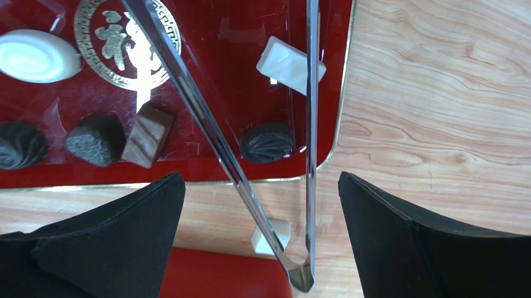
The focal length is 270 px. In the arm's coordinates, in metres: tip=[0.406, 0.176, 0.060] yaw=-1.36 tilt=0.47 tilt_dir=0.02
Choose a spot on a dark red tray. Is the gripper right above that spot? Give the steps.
Dark red tray: pixel (227, 27)
Going straight down, the gripper lands at: (257, 159)
Gap right in the picture ≈ -0.015 m
Gap up in the picture ≈ 0.077 m
Picture right, in the arm's axes = (cos(yaw), sin(yaw)) = (cos(-1.36), sin(-1.36)) = (0.209, -0.978)
Picture up, in the arm's axes = (-sin(yaw), cos(yaw)) = (0.978, 0.209)
Move = gap right × picture right + gap up × picture up = -0.015 × (0.209, -0.978) + 0.077 × (0.978, 0.209) = (0.072, 0.031) m
Goal = tip + move = (0.406, 0.176) + (0.072, 0.031) = (0.478, 0.207) m
Length of the move = √(0.072² + 0.031²) = 0.078 m
Lined up (within 0.02 m)? 0.078 ≥ 0.02, so no
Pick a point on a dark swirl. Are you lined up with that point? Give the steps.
Dark swirl: pixel (23, 141)
Going straight down, the gripper lands at: (257, 159)
Gap right in the picture ≈ -0.141 m
Gap up in the picture ≈ 0.017 m
Picture right, in the arm's axes = (cos(yaw), sin(yaw)) = (cos(-1.36), sin(-1.36)) = (0.209, -0.978)
Picture up, in the arm's axes = (-sin(yaw), cos(yaw)) = (0.978, 0.209)
Move = gap right × picture right + gap up × picture up = -0.141 × (0.209, -0.978) + 0.017 × (0.978, 0.209) = (-0.013, 0.141) m
Goal = tip + move = (0.406, 0.176) + (-0.013, 0.141) = (0.393, 0.317) m
Length of the move = √((-0.013)² + 0.141²) = 0.142 m
Lined up (within 0.02 m)? 0.142 ≥ 0.02, so no
